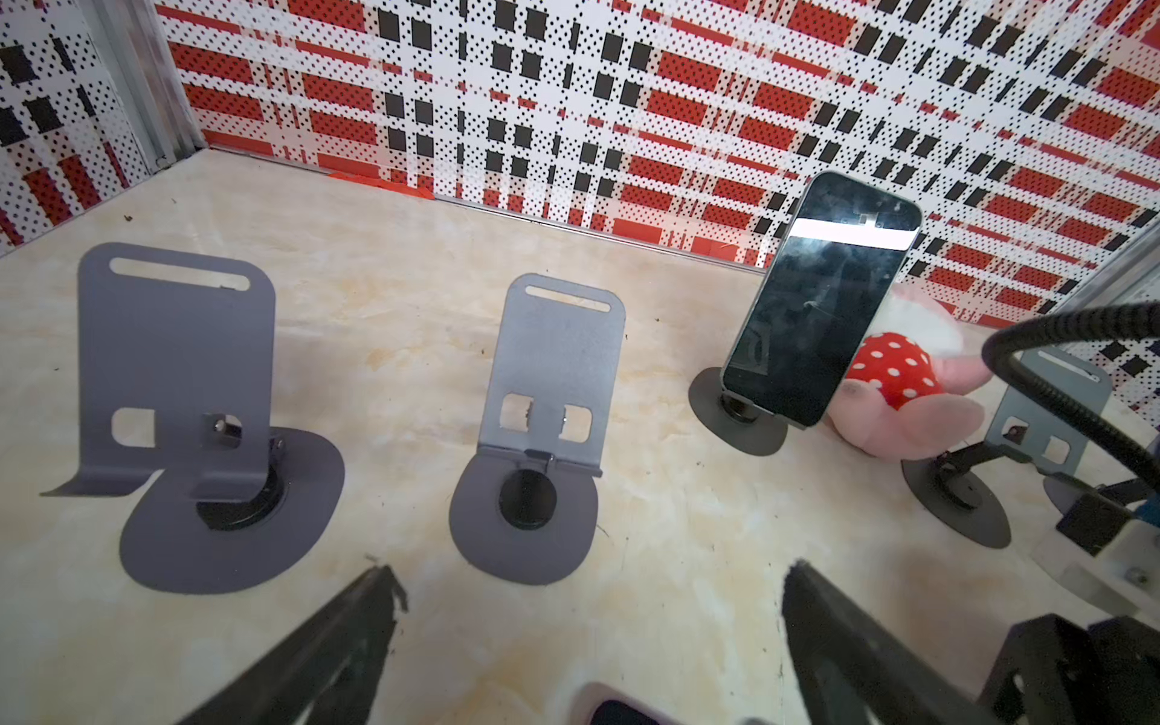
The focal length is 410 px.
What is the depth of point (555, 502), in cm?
23.9
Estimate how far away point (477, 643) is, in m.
0.187
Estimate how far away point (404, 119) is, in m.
0.460
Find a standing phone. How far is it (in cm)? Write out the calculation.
Position in the image: (817, 300)
Edge pixels: (766, 273), (870, 322)
Apparent span = sqrt((870 - 766)**2 + (322 - 273)**2) = 115 px
Real span ~ 7.1 cm
Distance from the camera = focal length * real span / apparent span = 410 * 7.1 / 115 = 25.3 cm
